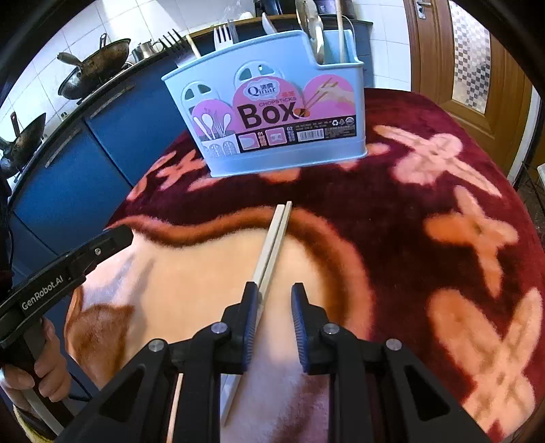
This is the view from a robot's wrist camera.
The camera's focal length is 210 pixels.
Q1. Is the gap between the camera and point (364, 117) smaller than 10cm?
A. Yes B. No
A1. B

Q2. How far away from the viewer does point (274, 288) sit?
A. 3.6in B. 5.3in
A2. B

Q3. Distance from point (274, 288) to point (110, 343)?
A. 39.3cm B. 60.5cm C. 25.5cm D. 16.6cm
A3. D

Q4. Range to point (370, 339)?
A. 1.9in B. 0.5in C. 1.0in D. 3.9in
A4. D

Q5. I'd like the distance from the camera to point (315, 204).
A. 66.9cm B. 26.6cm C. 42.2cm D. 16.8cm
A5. D

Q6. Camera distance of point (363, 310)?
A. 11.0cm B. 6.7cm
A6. A

